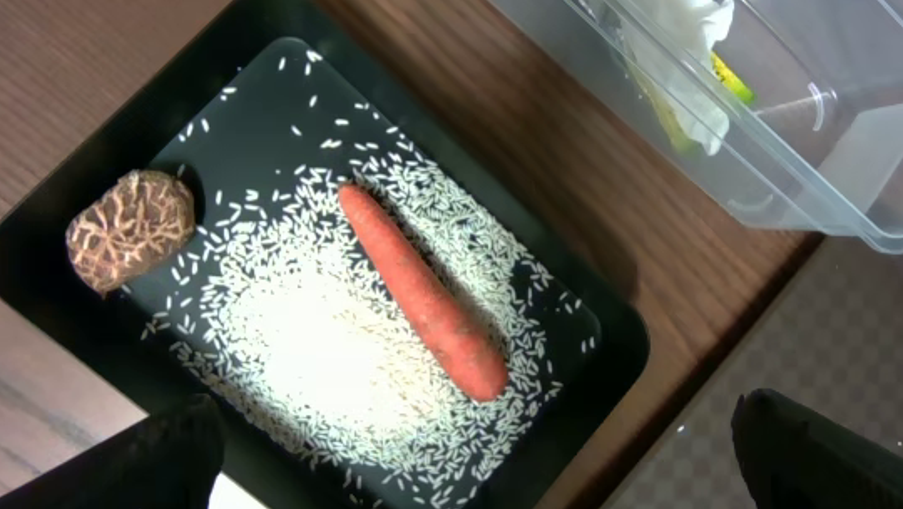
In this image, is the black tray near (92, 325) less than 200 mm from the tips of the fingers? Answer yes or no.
No.

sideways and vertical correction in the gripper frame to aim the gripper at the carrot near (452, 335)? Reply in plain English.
In the gripper frame, pointing the fingers straight at the carrot near (452, 335) calls for a shift of 13 mm left and 98 mm down.

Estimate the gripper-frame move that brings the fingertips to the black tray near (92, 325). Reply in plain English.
Move 190 mm left, 87 mm down and 146 mm forward.

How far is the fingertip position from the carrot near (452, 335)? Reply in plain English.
It's 183 mm.

